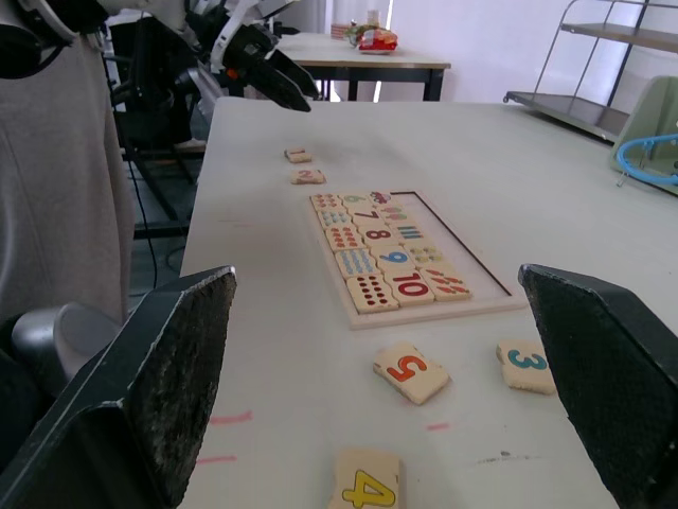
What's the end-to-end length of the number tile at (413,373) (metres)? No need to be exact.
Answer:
approximately 0.04 m
